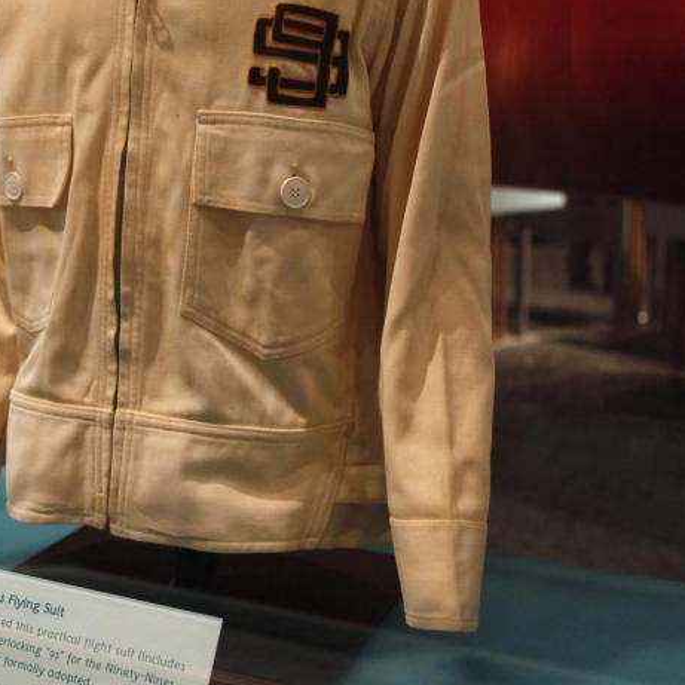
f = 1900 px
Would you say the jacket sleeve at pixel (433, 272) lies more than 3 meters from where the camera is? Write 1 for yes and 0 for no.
0
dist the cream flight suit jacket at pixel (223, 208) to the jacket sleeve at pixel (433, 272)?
about 0.17 meters
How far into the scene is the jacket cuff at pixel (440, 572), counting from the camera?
about 1.40 meters
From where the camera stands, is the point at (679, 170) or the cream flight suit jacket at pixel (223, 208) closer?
the cream flight suit jacket at pixel (223, 208)
